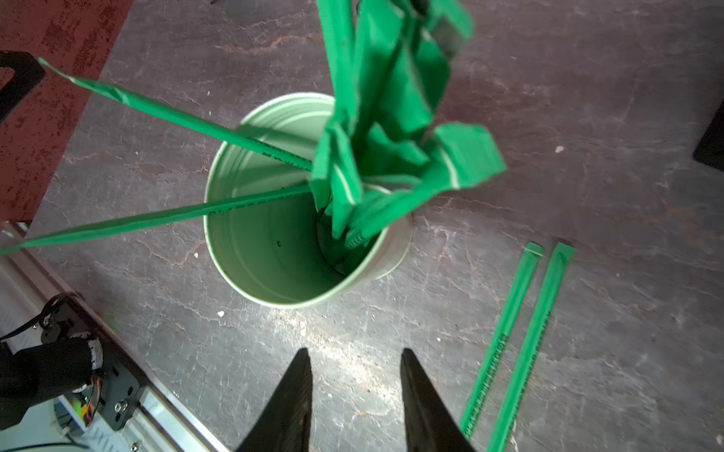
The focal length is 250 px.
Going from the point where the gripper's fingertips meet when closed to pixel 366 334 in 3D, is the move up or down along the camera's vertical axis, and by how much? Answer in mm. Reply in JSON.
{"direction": "down", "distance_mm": 59}

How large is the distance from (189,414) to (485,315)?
1.180 feet

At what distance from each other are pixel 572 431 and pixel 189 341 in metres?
0.406

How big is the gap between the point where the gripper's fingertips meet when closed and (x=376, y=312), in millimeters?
173

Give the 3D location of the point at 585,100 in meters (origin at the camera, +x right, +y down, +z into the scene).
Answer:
(0.212, -0.105, 0.235)

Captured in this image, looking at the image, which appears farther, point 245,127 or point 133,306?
point 133,306

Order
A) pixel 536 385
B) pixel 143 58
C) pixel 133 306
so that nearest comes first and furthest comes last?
pixel 536 385, pixel 133 306, pixel 143 58

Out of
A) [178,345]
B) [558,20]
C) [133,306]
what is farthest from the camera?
[133,306]

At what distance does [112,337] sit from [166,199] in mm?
195

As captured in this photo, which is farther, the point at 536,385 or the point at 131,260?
the point at 131,260

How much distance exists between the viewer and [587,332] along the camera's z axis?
216 millimetres

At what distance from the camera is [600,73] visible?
234 millimetres

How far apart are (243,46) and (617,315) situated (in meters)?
0.499

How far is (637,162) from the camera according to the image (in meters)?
0.220

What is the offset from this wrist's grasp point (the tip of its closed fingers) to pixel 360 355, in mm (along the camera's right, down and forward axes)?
(2, 78, 168)

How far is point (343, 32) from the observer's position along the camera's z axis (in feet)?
0.229

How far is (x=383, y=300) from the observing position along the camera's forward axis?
0.263 meters

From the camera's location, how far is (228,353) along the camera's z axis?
303 millimetres

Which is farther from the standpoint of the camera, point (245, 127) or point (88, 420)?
point (88, 420)

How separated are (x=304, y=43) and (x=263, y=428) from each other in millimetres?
371

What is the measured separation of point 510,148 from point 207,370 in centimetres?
41.0

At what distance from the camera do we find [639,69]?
227 mm

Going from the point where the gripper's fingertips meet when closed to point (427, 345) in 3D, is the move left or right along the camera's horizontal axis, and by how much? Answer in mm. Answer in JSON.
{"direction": "right", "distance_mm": 68}

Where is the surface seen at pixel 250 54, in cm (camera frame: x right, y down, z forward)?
(-14.5, -21.2, 34.5)

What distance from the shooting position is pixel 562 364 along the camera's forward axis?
8.57 inches

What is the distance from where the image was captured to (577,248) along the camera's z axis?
8.82 inches

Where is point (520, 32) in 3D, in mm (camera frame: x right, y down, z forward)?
(165, -179, 257)
